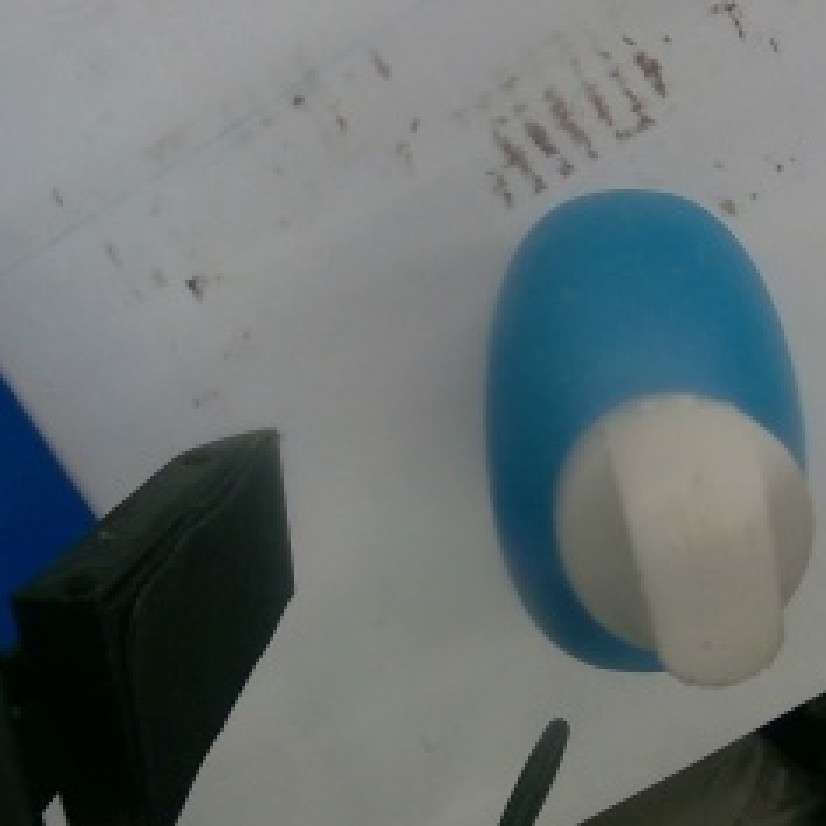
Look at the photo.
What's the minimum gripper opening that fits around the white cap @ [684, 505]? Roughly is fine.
Approx. 31 millimetres.
